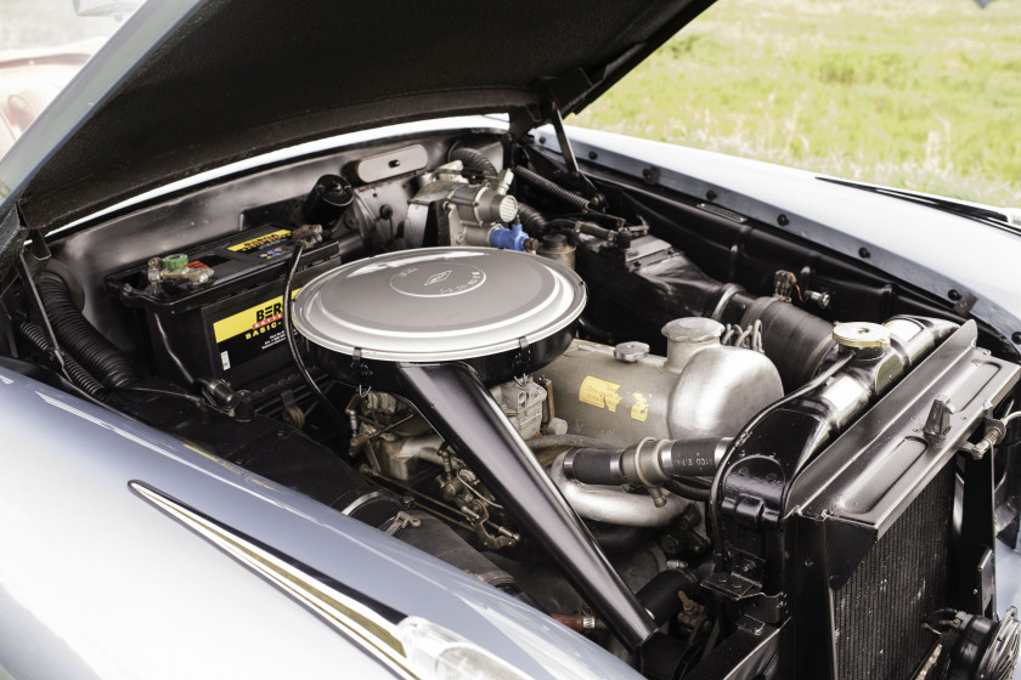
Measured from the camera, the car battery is 1.7 m away.
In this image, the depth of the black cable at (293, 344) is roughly 1.7 m.
